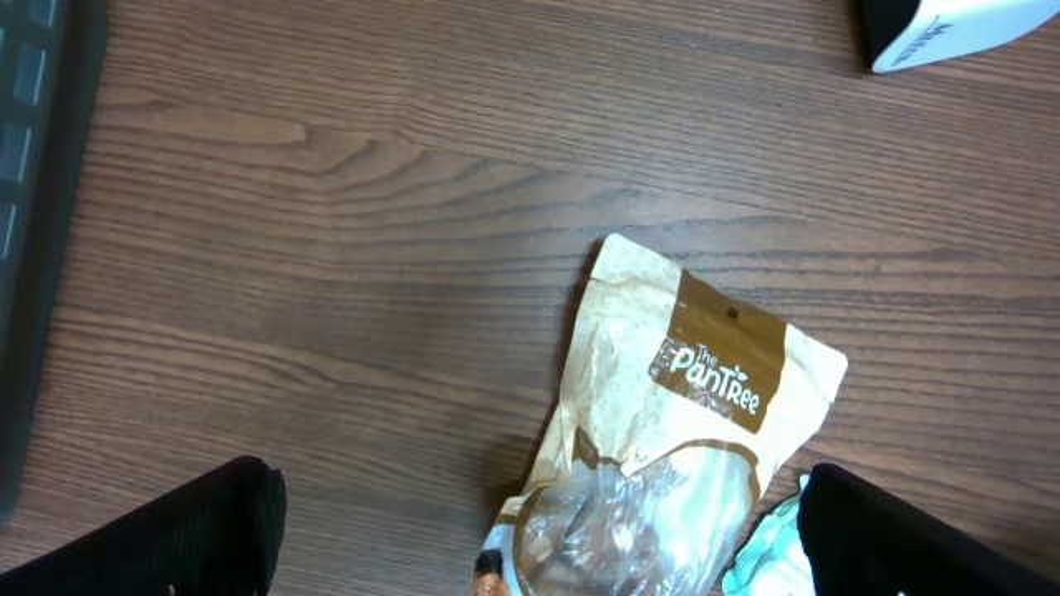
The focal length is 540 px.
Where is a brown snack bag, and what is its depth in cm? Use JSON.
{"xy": [701, 386], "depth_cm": 25.9}
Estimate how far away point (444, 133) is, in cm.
29.5
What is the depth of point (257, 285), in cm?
29.6
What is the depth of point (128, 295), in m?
0.296
